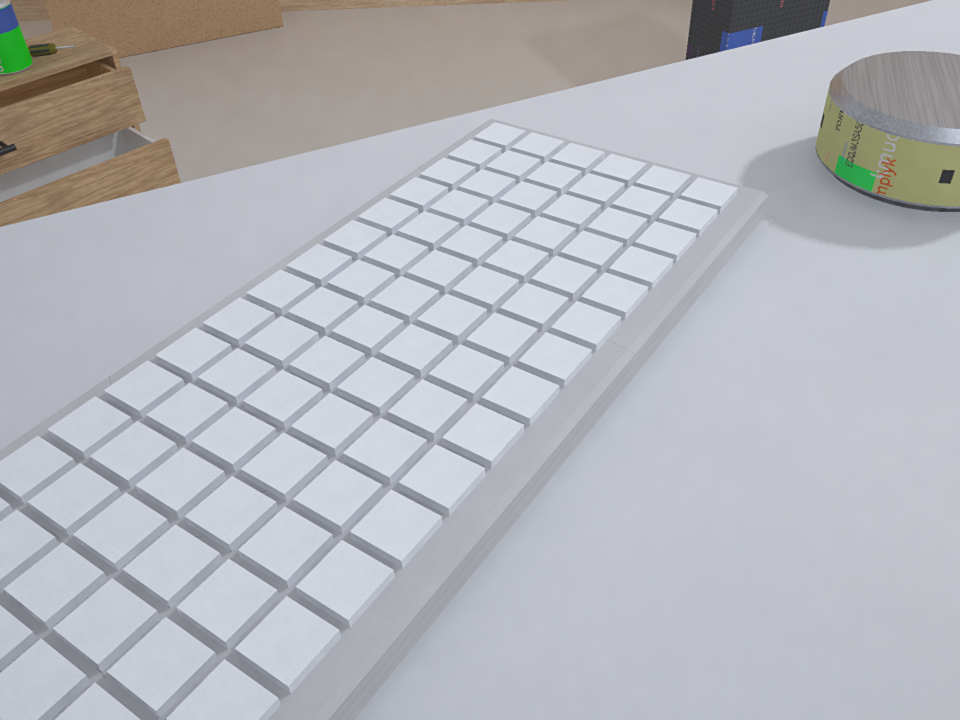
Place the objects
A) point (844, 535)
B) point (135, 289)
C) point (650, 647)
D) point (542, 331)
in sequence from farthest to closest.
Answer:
point (135, 289)
point (542, 331)
point (844, 535)
point (650, 647)

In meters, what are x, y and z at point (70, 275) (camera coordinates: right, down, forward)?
(-0.156, -0.032, 0.333)

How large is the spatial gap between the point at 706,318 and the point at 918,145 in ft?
0.375

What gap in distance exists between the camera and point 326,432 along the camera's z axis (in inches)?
9.43

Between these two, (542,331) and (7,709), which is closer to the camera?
(7,709)

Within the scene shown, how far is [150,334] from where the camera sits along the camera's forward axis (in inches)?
11.94

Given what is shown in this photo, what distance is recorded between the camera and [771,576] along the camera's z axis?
22.0 cm

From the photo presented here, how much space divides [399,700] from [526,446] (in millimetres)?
73

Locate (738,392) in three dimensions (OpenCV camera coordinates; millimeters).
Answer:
(80, 10, 271)

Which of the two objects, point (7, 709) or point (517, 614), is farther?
point (517, 614)

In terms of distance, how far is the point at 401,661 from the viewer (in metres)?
0.205

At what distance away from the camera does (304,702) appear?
0.183 m

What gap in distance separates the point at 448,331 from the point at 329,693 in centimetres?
12.0

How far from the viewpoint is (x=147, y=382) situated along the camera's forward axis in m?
0.258

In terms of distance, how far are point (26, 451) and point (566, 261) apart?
0.573 feet

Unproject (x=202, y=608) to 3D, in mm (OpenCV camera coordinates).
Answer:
(-63, 56, 198)

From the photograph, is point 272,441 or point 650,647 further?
point 272,441

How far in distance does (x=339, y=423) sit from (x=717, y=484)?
10.6 centimetres

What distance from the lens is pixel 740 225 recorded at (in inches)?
12.64

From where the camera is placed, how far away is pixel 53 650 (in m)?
0.191

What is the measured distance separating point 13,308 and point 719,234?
256 millimetres

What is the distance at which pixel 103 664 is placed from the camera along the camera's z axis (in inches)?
7.46

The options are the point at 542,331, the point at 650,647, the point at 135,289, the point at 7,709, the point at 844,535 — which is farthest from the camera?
the point at 135,289
